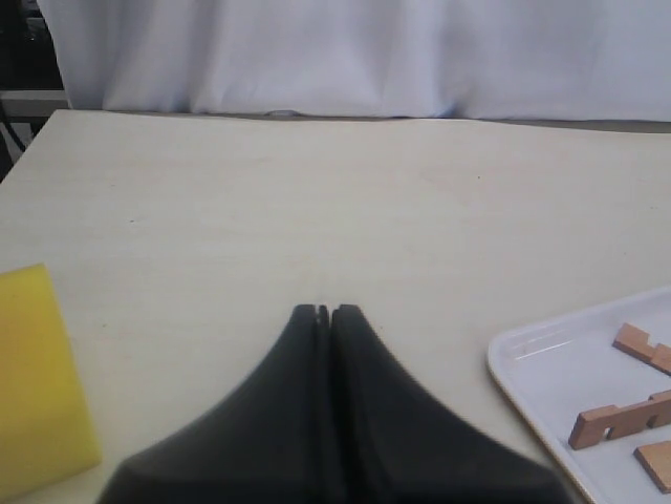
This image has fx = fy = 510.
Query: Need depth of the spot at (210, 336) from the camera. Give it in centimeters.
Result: The spot at (210, 336) sits about 35.8 cm away.
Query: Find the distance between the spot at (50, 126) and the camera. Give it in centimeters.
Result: About 60.6 cm from the camera.
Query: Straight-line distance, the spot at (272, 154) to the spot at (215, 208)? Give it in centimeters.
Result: About 11.9 cm.
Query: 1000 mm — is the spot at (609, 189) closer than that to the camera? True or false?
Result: true
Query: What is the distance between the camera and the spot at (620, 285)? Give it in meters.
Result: About 0.418 m from the camera.
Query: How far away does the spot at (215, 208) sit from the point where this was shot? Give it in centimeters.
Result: Approximately 49.0 cm.
